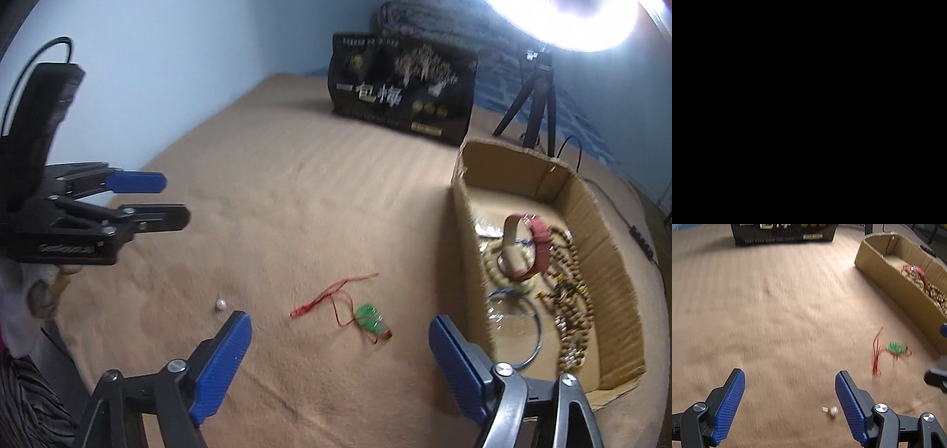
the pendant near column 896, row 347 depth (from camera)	0.24 m.
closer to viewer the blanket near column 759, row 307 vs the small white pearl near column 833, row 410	The small white pearl.
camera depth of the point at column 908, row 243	0.34 m.
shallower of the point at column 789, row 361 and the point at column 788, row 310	The point at column 789, row 361.
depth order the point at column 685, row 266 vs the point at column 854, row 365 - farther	The point at column 685, row 266.
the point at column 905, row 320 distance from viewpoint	0.27 m.
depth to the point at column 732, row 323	0.23 m.
